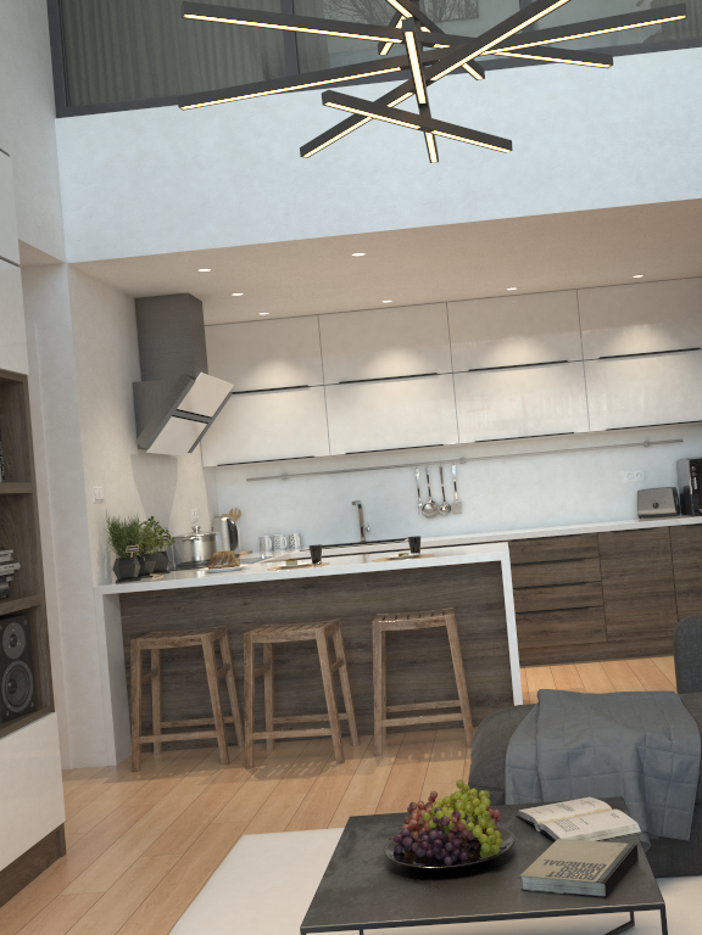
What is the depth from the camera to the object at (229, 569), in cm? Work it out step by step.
Edge pixels: (199, 569), (252, 568)
True size across the line of sight ≈ 26.9 cm
Apparent size = √((252 - 199)² + (569 - 568)²) = 53 px
Focal length ≈ 1080 px
Distance = focal length × true size / apparent size = 1080 × 26.9 / 53 = 548.2 cm
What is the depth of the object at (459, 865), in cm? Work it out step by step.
Edge pixels: (385, 855), (514, 844)
True size across the line of sight ≈ 29.0 cm
Apparent size = √((514 - 385)² + (855 - 844)²) = 129 px
Distance = focal length × true size / apparent size = 1080 × 29.0 / 129 = 242.8 cm
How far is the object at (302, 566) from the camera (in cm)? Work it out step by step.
Edge pixels: (268, 568), (329, 563)
True size across the line of sight ≈ 29.8 cm
Apparent size = √((329 - 268)² + (568 - 563)²) = 61 px
Distance = focal length × true size / apparent size = 1080 × 29.8 / 61 = 527.6 cm
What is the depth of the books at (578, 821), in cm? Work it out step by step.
Edge pixels: (521, 818), (633, 819)
True size across the line of sight ≈ 26.7 cm
Apparent size = √((633 - 521)² + (819 - 818)²) = 112 px
Distance = focal length × true size / apparent size = 1080 × 26.7 / 112 = 257.5 cm
